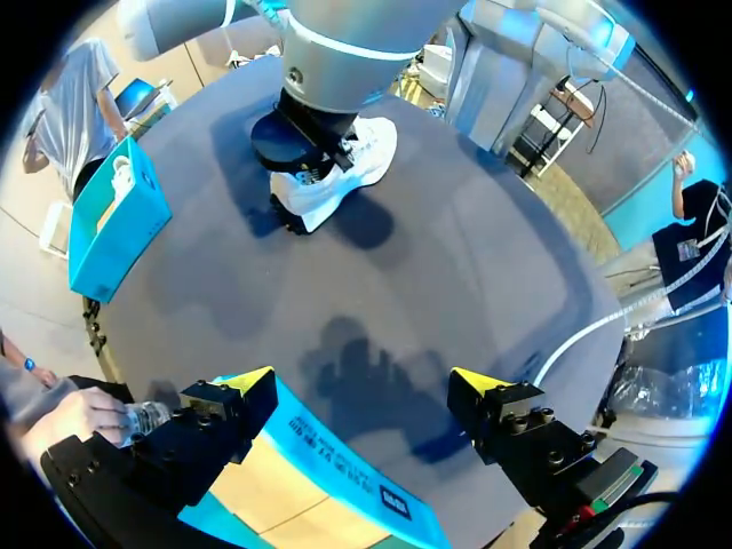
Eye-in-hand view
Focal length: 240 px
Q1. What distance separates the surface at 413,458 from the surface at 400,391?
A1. Straight line: 0.118 meters.

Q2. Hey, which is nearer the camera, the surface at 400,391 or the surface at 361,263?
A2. Looks like the surface at 400,391.

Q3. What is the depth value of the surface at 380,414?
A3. Roughly 0.316 meters from the viewpoint.

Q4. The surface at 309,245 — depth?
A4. 0.389 meters or so.

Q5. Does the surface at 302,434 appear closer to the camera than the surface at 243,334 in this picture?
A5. yes

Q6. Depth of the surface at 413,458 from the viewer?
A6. Maybe 0.294 meters.

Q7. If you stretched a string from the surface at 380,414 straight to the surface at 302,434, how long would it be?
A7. About 0.126 meters apart.

